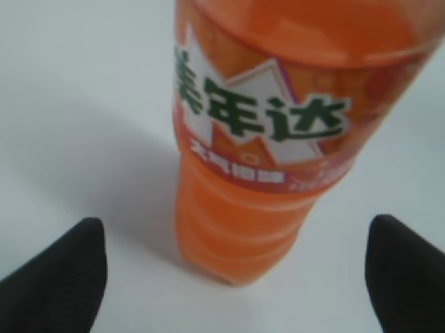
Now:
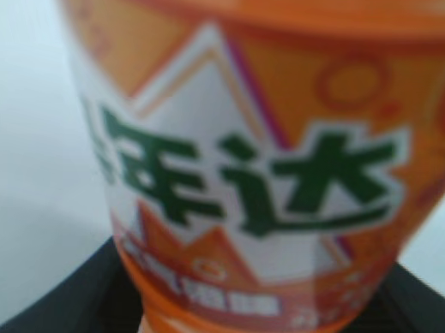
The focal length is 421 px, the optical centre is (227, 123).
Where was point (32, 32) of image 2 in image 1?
out of view
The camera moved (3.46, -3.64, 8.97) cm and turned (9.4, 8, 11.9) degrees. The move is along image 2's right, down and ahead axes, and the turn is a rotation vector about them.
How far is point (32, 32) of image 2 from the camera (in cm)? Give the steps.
In image 1: out of view, so can't triangulate
Depth ≈ 26.1 cm
